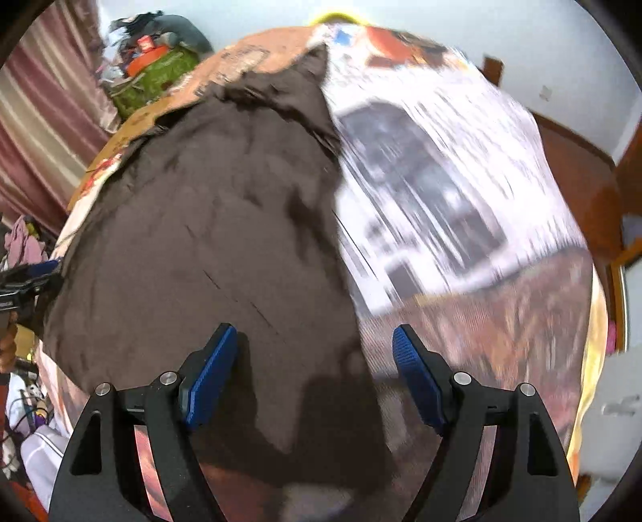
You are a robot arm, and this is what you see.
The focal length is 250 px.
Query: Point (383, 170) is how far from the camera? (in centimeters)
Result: 16.7 cm.
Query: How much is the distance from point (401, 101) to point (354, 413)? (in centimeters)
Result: Best guess: 24.3 cm.
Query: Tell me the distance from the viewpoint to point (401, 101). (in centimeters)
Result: Looks like 17.8 cm.
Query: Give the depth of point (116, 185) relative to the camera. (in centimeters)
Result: Estimated at 23.2 cm.
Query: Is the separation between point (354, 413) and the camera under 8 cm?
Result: No
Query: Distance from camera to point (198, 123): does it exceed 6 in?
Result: Yes
